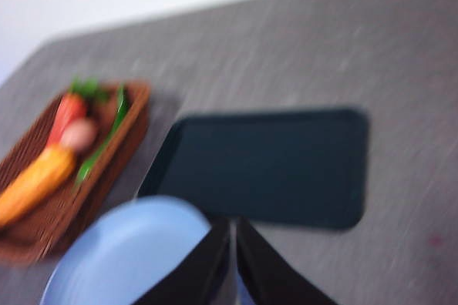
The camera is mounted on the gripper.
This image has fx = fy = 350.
I'm trying to figure out where the orange-yellow ribbed corn is compared to the tips of the gripper fingers. Can you give me x, y, z in cm? The axes follow the camera: x right, y down, z forward.
Answer: -24.0, 0.1, 34.9
